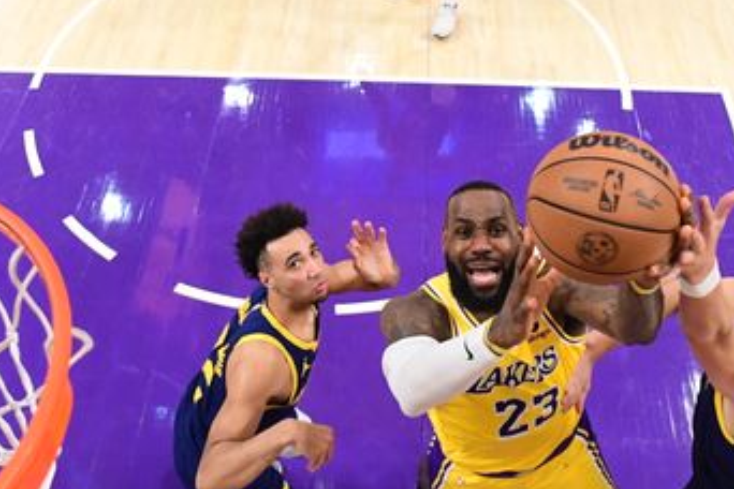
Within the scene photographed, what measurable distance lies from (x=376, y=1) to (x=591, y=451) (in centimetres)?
397

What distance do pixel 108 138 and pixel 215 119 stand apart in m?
0.63

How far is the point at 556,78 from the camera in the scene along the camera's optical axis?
5.92 metres

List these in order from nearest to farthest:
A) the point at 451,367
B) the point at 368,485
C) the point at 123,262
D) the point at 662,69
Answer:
the point at 451,367 → the point at 368,485 → the point at 123,262 → the point at 662,69

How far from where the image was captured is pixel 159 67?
6056 millimetres

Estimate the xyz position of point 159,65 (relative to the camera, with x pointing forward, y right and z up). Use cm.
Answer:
(607, -133, 115)

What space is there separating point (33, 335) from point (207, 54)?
2339mm

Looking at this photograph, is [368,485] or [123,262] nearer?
[368,485]

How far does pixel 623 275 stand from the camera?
103 inches

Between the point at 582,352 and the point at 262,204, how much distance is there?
2.34m

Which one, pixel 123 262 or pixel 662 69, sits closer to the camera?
pixel 123 262

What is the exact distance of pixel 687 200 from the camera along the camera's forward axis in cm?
243

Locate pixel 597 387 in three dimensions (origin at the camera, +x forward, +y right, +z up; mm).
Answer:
(4401, 1036, -631)

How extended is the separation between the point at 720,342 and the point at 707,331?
0.06m

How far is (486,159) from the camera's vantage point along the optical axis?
536 cm

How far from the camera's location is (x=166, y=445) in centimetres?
426

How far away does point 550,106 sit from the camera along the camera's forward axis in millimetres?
5712

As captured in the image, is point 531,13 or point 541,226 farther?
point 531,13

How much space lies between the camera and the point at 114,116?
5703 mm

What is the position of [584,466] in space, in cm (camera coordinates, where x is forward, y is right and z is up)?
(346, 76, -77)

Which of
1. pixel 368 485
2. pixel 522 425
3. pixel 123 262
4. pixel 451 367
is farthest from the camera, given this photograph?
pixel 123 262

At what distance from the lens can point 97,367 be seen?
4.52m

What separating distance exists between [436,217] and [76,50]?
9.10 feet
